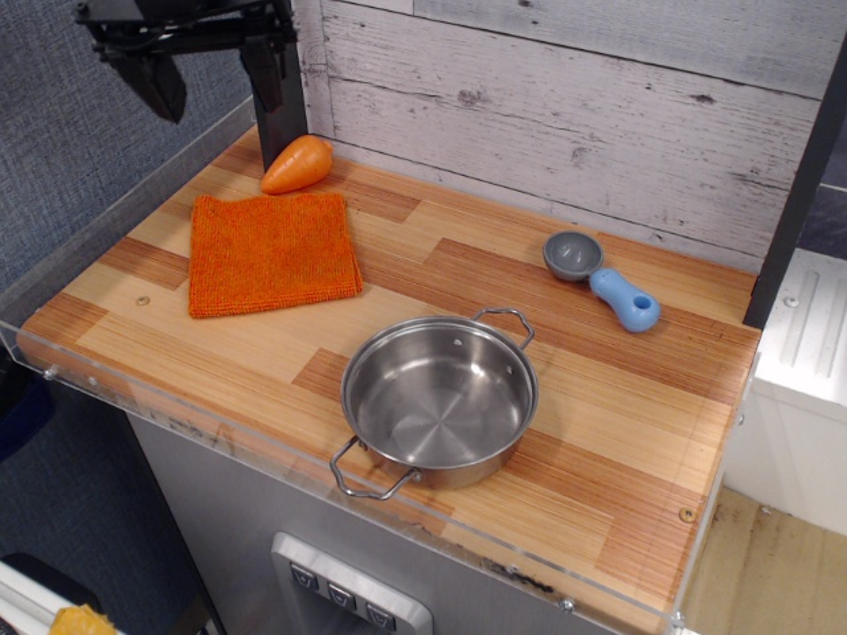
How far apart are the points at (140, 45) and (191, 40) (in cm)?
2.6
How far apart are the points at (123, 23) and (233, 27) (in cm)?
4.9
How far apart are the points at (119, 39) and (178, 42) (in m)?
0.03
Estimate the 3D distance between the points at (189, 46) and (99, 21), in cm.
4.1
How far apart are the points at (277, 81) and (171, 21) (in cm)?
5.6
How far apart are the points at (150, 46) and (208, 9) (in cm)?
4.4
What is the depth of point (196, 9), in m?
0.36
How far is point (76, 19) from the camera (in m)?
0.37
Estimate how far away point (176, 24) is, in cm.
36.4
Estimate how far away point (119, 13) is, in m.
0.37
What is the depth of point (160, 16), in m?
0.36
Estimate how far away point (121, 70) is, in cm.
39.0
